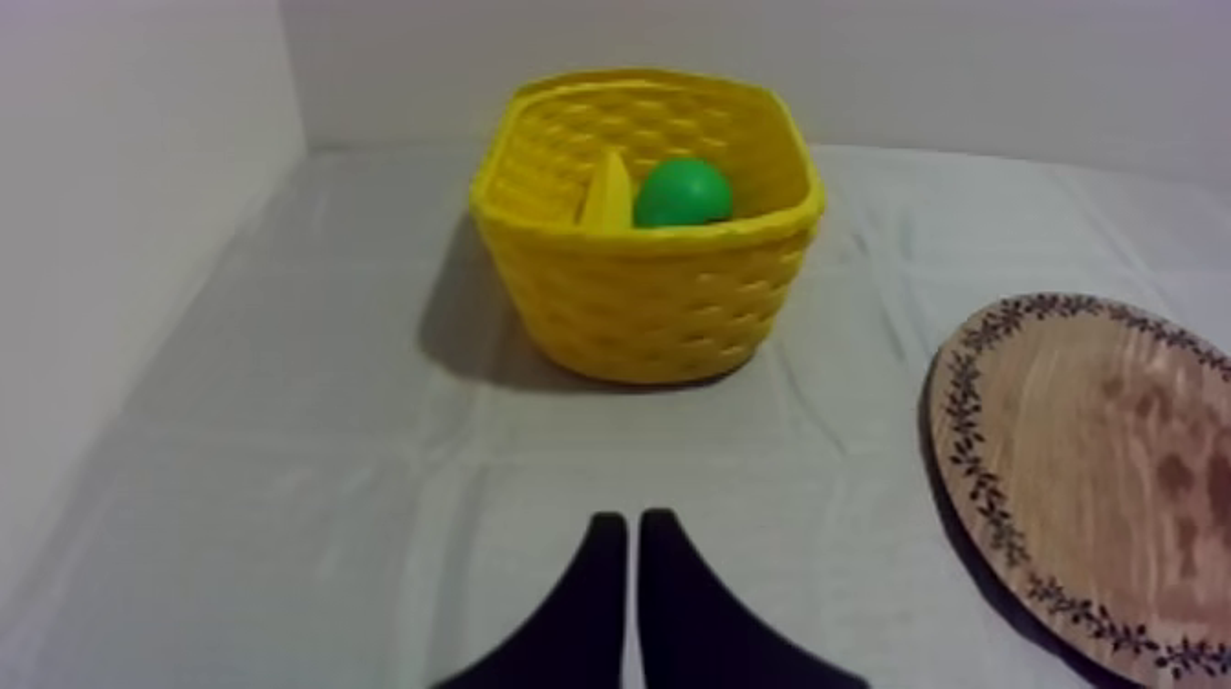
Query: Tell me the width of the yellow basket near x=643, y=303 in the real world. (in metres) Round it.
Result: about 0.17 metres
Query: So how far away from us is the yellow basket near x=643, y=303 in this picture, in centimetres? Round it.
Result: about 35 centimetres
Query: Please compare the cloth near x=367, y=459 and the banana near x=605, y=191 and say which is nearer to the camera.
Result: the cloth
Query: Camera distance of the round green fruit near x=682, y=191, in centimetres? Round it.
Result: about 46 centimetres
